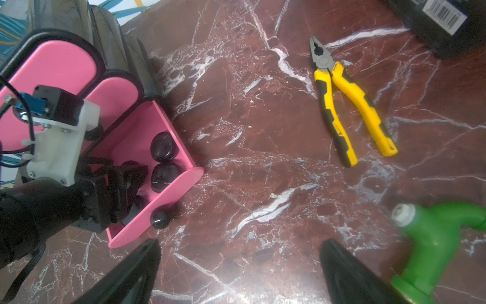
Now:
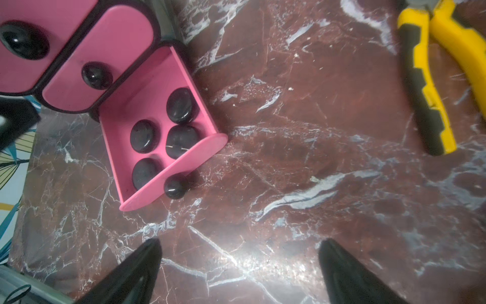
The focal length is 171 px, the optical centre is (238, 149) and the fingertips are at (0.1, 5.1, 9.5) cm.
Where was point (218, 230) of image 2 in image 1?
[201, 252]
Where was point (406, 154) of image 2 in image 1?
[332, 168]
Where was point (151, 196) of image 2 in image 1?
[138, 230]
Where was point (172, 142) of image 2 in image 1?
[156, 178]
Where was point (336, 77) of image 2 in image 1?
[280, 116]
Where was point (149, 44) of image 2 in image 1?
[134, 101]
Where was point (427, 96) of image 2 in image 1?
[336, 127]
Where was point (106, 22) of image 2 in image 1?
[100, 90]
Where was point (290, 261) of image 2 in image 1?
[262, 268]
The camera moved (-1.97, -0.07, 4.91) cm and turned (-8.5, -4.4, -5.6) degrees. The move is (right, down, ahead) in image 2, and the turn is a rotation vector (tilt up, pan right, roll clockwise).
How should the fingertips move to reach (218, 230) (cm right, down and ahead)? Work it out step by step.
In image 1: (201, 252)
Lens distortion: small, but non-square pixels can throw off triangulation
Estimated depth: about 21.3 cm
Right of the camera: about -2.5 cm
Down from the camera: about 9.4 cm
Offset = (right, down, depth) - fingertips = (-2.5, 9.4, 21.3) - (0.1, 5.1, 9.5) = (-2.6, 4.3, 11.8) cm
Between the fingers? no
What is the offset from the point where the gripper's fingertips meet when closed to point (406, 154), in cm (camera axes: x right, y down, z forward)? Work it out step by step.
In image 1: (332, 168)
Lens distortion: small
Without the rotation = (332, 168) rotated by (8.5, 4.4, 5.6) degrees = (348, 153)
Parallax in x = 348 - 406 = -58 px
Pixels from centre = 348 - 238 = 110 px
Depth = (focal length * move right - pixels from centre * move ahead) / parallax = (171 * (-1.97) - 110 * 4.91) / (-58) = (-336.87 - 540.1) / (-58) = -876.97 / (-58) = 15.1 cm
Right of the camera = (x - centre x) * depth / focal length = (406 - 238) * 15.1 / 171 = 14.8 cm
Down from the camera = (y - centre y) * depth / focal length = (154 - 149) * 15.1 / 171 = 0.4 cm
Offset = (right, down, depth) - fingertips = (14.8, 0.4, 15.1) - (0.1, 5.1, 9.5) = (14.7, -4.7, 5.6) cm
Between the fingers? no
